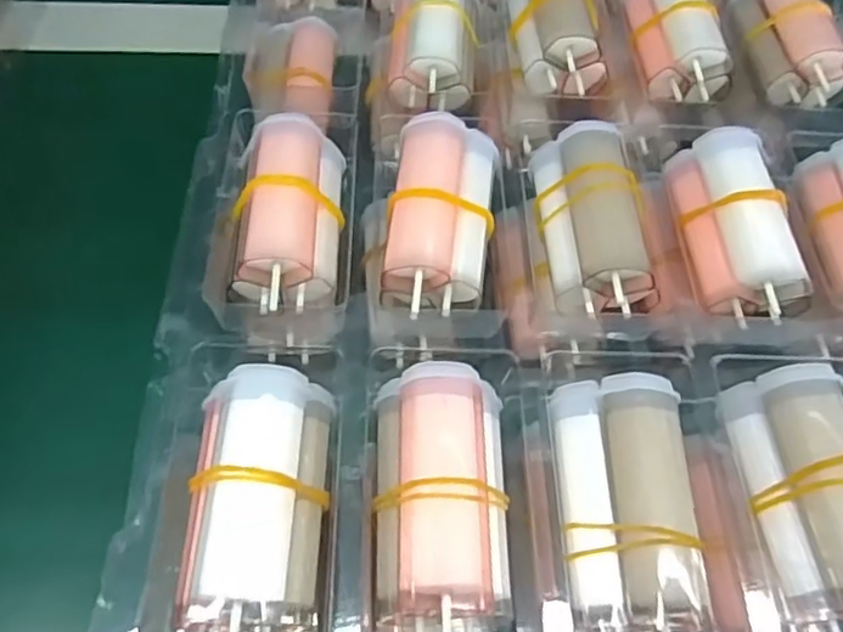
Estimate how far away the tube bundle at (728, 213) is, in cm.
25.0
